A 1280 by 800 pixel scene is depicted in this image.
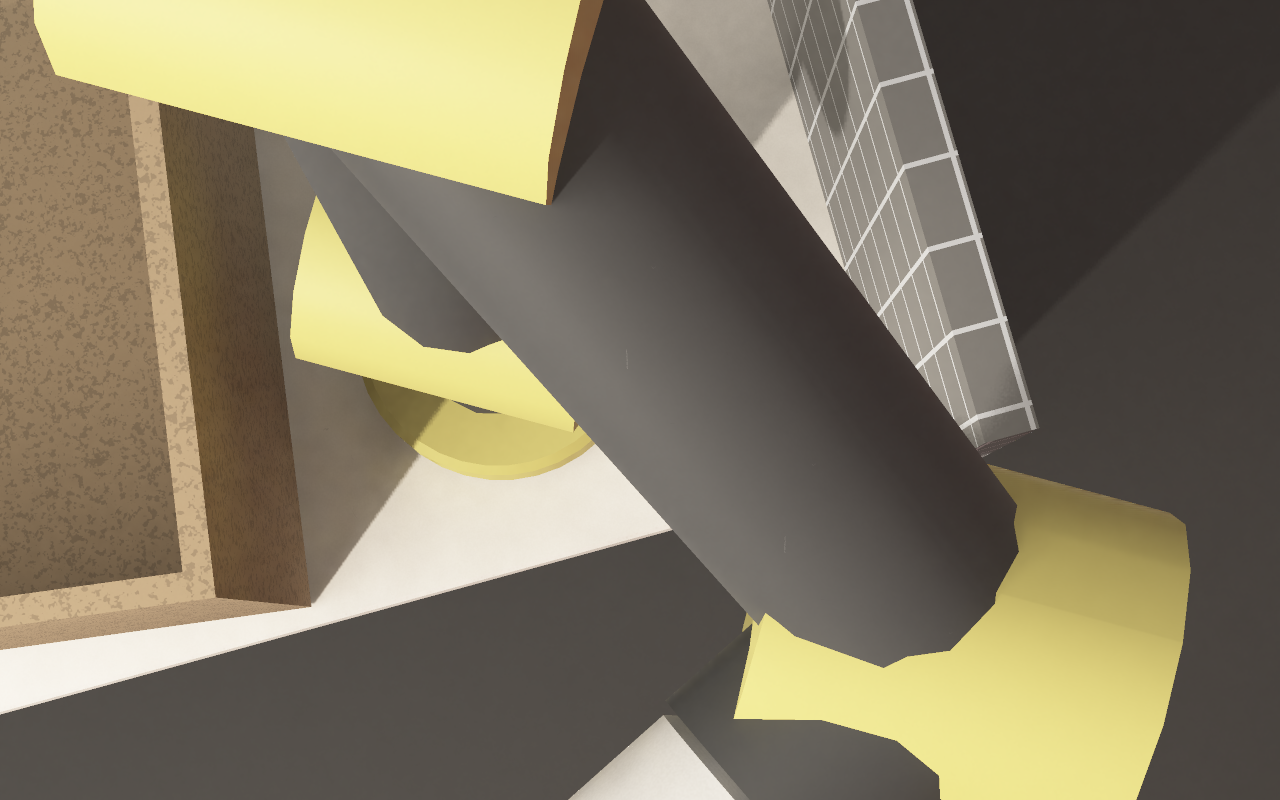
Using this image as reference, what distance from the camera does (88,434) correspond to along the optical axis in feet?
3.133

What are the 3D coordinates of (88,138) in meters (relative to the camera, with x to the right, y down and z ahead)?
(-0.252, -0.120, 0.970)

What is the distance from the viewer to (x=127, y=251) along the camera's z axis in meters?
0.964

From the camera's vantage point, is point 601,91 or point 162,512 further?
point 162,512

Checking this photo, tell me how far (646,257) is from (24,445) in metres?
0.574

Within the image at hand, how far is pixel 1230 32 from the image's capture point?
72.41 inches

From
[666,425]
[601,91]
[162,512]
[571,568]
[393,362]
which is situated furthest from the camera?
[571,568]

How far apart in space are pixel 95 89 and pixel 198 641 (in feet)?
0.842

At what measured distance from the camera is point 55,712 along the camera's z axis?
177.0cm

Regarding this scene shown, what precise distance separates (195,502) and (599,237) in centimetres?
32.8

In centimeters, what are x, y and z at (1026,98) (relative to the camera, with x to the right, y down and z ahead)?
(33.4, -26.0, 183.2)

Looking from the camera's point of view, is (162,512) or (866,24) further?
(162,512)

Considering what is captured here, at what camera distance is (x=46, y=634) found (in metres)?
0.846

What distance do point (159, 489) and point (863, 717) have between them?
1.621ft

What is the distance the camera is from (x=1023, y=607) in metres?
0.538

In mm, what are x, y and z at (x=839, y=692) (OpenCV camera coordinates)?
(51, 75, 541)

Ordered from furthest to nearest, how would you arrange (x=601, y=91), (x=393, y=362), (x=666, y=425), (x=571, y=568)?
(x=571, y=568) > (x=393, y=362) > (x=666, y=425) > (x=601, y=91)

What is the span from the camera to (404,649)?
5.831 feet

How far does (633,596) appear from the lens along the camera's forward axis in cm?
178.3

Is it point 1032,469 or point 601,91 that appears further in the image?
point 1032,469

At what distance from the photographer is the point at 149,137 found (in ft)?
2.458

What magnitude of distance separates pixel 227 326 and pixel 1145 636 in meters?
0.421

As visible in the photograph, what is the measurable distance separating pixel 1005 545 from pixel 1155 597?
0.135ft
